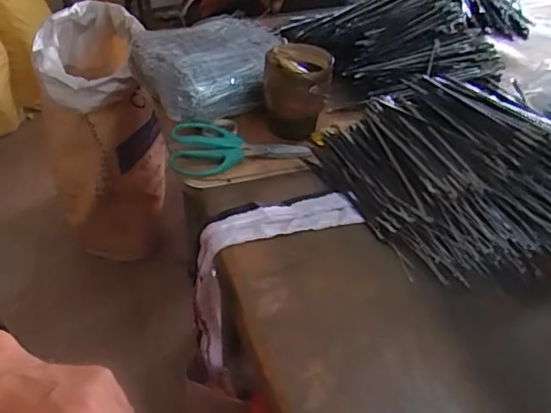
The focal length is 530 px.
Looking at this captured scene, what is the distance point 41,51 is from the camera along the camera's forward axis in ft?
3.66

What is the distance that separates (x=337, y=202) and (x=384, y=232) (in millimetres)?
66

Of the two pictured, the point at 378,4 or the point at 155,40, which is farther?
the point at 378,4

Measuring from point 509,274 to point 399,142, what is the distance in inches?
7.52

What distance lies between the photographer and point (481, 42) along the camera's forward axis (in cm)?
90.1

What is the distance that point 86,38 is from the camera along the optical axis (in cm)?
134.5

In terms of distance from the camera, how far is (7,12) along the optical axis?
1643mm

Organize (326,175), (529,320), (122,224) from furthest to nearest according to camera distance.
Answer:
(122,224), (326,175), (529,320)

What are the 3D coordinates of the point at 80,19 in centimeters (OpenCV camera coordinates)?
(-51.2, -49.2, 131.6)

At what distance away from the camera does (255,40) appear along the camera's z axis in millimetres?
819

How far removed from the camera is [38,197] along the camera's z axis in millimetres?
1619

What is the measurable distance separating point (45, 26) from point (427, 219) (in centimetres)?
103.8

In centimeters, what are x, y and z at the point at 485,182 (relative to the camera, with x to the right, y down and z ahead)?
(21.2, -2.5, 57.6)

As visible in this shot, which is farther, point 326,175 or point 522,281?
point 326,175

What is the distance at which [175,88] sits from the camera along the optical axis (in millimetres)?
707

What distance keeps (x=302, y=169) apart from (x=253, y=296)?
0.22 metres

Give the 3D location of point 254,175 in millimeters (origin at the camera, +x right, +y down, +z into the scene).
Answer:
(-30, -41, 682)

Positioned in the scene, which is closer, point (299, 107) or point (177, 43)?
point (299, 107)

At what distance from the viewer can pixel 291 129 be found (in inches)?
30.12

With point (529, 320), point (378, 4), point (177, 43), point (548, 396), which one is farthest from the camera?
point (378, 4)

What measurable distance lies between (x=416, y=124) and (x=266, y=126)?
220 mm

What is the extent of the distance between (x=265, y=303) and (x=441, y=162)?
9.98 inches

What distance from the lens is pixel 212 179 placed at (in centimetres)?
66.3
